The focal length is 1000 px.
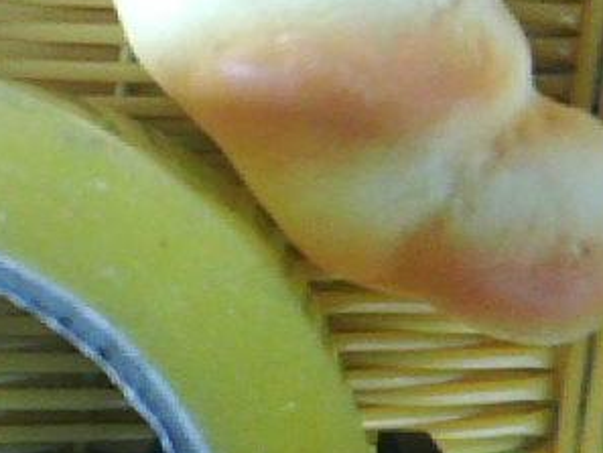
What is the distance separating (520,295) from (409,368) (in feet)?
0.109

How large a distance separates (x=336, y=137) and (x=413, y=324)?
45mm

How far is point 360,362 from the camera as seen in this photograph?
151mm

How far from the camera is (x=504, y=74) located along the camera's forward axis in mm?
118

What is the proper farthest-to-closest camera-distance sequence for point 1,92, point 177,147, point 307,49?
point 177,147, point 307,49, point 1,92

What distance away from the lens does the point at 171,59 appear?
120 millimetres

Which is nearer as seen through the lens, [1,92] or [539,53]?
[1,92]

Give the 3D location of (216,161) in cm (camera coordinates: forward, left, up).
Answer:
(14.9, 1.3, 1.0)

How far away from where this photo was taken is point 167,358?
0.286 ft

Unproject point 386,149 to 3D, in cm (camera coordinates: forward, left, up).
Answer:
(11.5, -1.0, 0.9)

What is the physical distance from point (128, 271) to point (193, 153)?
64 millimetres

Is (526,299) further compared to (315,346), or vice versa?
(526,299)

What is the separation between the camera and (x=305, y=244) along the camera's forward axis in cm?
12.5

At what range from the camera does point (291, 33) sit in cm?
11.2

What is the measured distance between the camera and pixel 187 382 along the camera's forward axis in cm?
8.8

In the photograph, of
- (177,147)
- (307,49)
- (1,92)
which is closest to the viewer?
(1,92)

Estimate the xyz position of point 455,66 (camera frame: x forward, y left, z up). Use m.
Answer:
(0.115, -0.018, 0.018)

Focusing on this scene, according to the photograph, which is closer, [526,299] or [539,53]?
[526,299]

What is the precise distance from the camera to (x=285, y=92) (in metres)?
0.114

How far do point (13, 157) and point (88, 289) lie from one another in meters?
0.013

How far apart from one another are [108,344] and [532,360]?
0.083 meters

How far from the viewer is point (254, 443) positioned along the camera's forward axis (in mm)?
89
